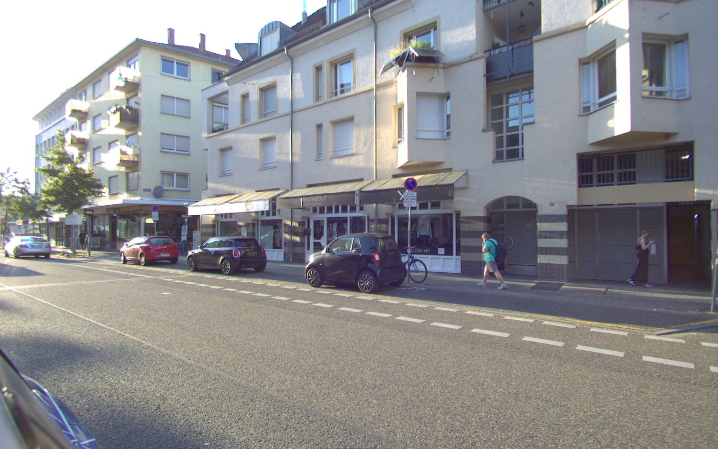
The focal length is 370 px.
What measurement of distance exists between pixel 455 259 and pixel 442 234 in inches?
282

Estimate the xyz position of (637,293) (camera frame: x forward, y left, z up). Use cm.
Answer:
(935, -713, -172)

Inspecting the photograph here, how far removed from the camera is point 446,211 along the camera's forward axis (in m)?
13.7

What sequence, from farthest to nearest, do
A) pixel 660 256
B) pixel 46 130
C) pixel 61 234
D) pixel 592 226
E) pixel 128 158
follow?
pixel 46 130 → pixel 61 234 → pixel 128 158 → pixel 592 226 → pixel 660 256

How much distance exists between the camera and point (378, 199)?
13.7 meters

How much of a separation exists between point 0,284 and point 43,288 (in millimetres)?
2007

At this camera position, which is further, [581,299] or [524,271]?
[524,271]

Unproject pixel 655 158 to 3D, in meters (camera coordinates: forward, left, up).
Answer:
(10.97, -8.89, 1.85)

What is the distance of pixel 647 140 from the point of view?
9.98 m

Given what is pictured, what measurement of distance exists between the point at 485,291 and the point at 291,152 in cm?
1186

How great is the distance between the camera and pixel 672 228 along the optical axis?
35.6ft

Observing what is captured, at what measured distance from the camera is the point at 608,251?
11699mm

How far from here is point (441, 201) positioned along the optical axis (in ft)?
41.8

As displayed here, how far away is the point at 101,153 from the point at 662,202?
41.0 metres

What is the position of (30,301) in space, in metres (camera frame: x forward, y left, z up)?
(8.04, 6.97, -1.63)

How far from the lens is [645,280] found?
10.3 metres

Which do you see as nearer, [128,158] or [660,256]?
[660,256]

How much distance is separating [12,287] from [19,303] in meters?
3.32

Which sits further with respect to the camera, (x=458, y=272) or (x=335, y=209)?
(x=335, y=209)

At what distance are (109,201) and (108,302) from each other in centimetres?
3060

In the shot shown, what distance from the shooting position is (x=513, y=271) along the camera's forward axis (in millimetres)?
13418

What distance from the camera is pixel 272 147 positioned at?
65.5ft

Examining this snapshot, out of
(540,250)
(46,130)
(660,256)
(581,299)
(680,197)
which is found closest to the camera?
(581,299)
